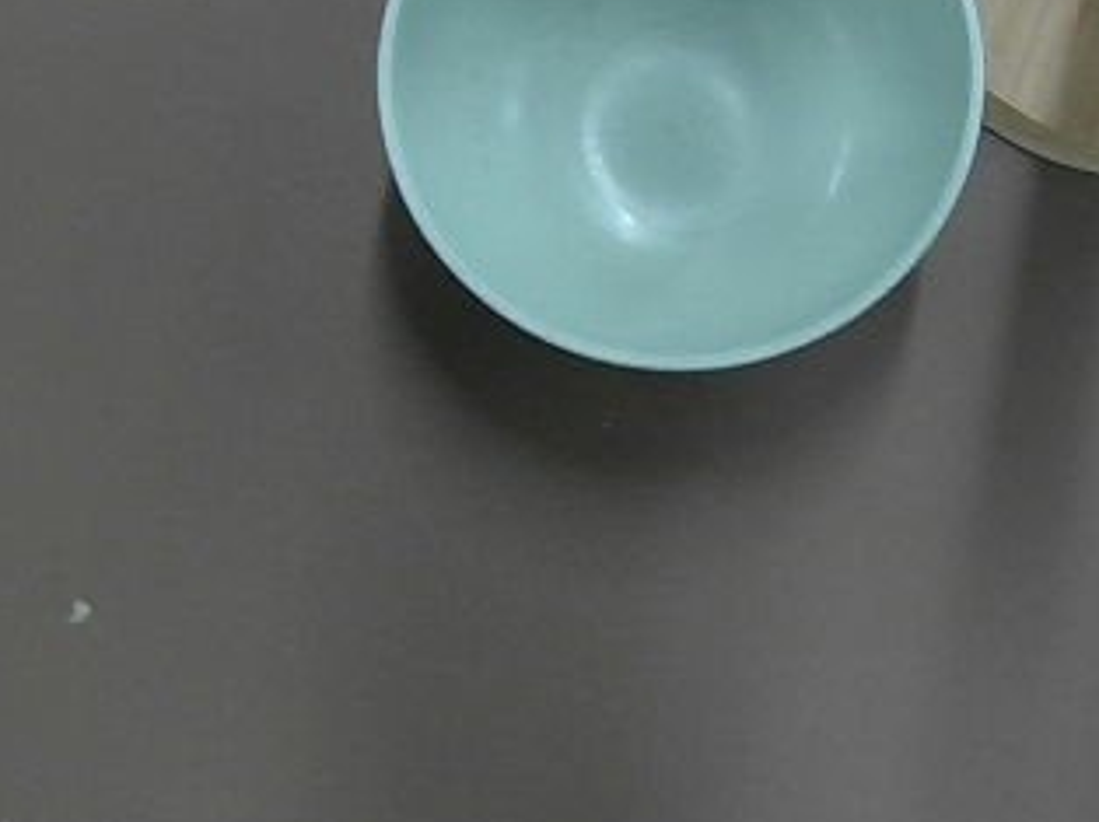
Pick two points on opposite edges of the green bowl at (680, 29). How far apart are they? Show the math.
True size ≈ 13.4 cm
Edges: (379, 78), (981, 78)
Apparent size = 981 − 379 = 602 px
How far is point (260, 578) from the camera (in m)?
0.397
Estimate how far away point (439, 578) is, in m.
0.398
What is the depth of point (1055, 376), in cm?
40.9
